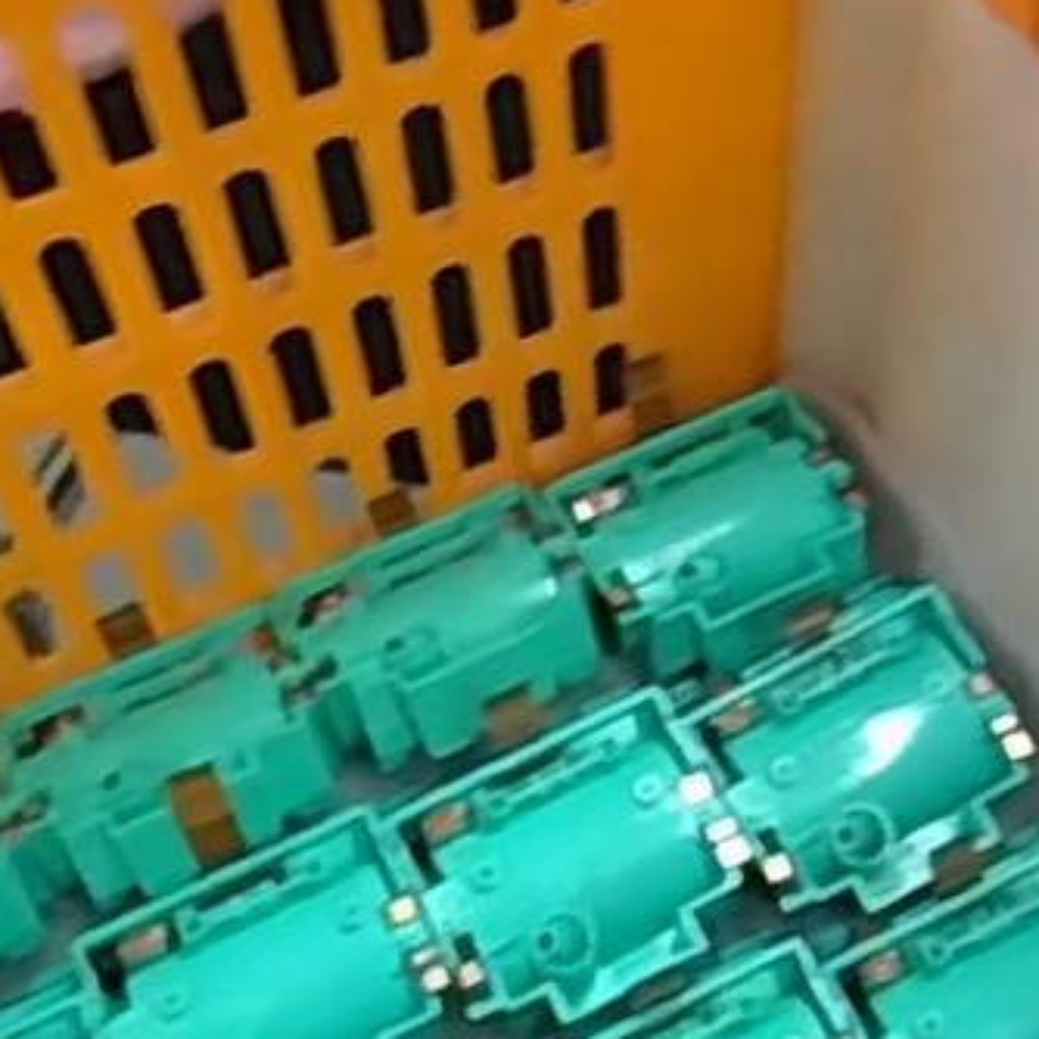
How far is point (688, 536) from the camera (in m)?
0.546
